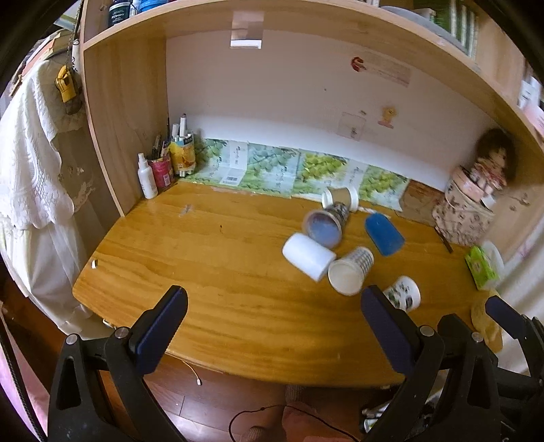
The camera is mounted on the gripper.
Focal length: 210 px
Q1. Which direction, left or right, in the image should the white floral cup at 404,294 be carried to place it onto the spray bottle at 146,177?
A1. left

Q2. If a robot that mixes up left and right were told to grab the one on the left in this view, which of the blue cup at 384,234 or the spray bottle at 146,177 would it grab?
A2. the blue cup

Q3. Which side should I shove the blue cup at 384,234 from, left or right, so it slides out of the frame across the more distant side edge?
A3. right

